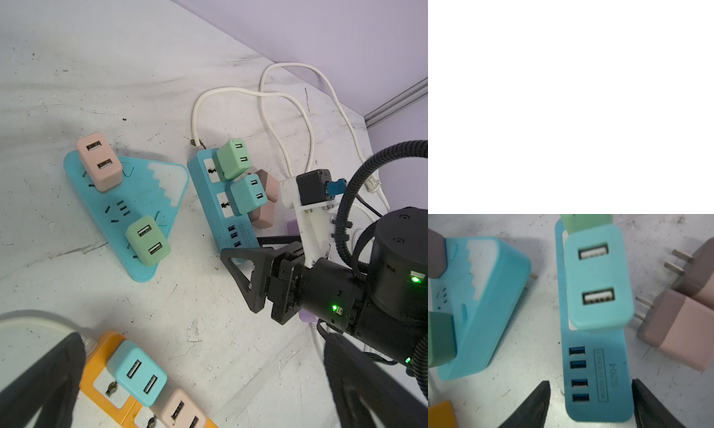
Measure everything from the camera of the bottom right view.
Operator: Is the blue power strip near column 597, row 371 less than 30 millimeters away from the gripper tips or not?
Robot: yes
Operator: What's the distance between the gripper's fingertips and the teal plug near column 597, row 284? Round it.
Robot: around 8 centimeters
